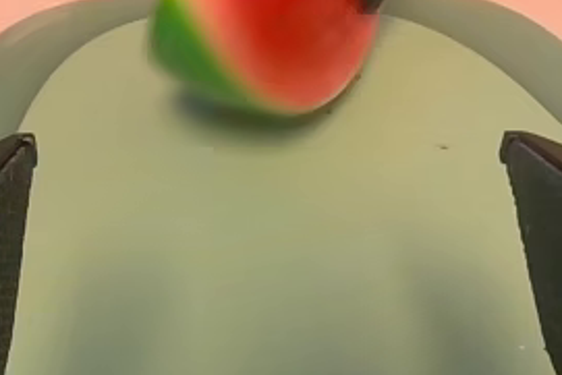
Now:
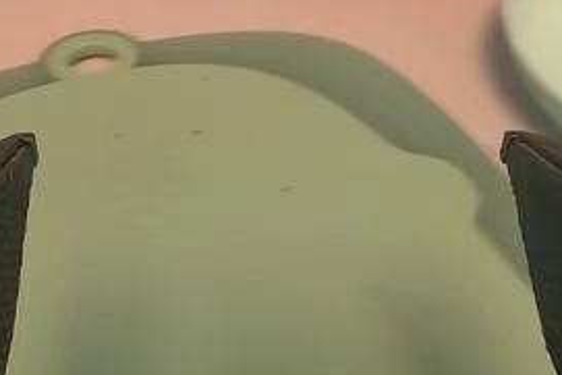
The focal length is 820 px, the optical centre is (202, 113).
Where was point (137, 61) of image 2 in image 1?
hidden
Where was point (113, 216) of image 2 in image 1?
[267, 144]
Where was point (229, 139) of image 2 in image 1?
[391, 90]
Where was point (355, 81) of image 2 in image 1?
[528, 54]
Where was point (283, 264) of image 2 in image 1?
[433, 221]
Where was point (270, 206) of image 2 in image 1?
[426, 162]
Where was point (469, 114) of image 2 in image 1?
out of view
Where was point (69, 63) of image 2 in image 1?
out of view
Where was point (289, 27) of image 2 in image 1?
out of view
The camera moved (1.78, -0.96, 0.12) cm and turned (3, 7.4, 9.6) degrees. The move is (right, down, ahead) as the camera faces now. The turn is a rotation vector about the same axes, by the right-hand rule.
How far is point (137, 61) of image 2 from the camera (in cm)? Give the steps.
In image 1: hidden, so can't triangulate
Depth ≈ 31.1 cm
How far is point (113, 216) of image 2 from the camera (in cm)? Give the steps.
In image 1: (267, 144)
Lens distortion: small
Corrected for the turn = (267, 144) rotated by (-3, -7.4, -9.6) degrees = (169, 184)
Disparity in x = 169 - 113 = 56 px
Pixels from centre = 169 - 202 = -33 px
Depth = (focal length × move right - pixels from centre × move ahead) / disparity = (820 × 1.78 - (-33) × 0.12) / 56 = (1459.6 - (-3.96)) / 56 = 1463.56 / 56 = 26.1 cm
